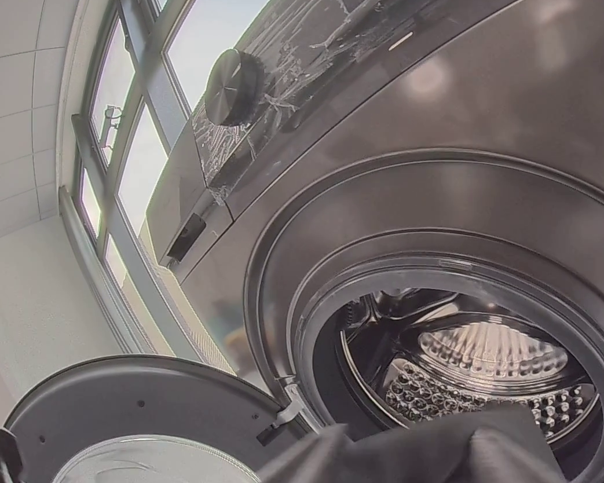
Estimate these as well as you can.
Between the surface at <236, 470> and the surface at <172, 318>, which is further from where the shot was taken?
surface at <172, 318>
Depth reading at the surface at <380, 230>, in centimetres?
20.4
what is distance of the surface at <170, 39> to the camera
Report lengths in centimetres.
146.8
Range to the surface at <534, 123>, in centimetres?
11.4
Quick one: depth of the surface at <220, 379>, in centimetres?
34.0
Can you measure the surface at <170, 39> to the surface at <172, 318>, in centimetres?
200.1
